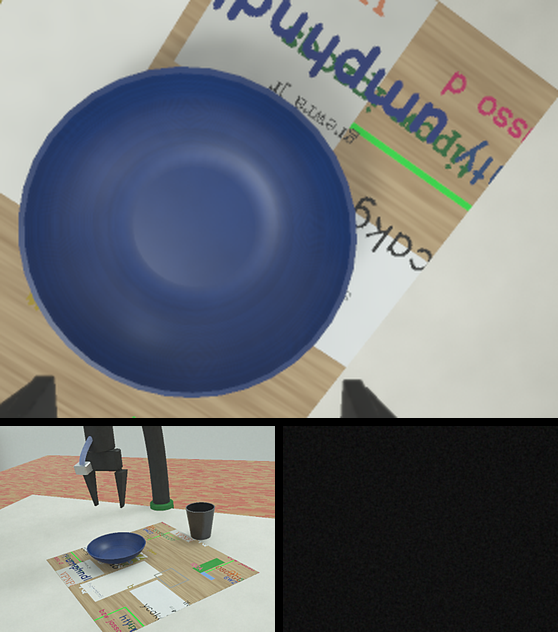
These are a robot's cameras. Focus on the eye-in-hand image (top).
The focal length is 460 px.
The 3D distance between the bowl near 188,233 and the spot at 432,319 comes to 6 in.
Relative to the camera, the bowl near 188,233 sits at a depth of 10 in.
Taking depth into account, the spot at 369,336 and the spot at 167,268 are 5 in apart.
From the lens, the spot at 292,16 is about 10 in away.
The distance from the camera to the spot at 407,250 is 11 in.
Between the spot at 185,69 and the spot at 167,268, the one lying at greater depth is the spot at 167,268.
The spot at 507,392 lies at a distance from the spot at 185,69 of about 11 in.
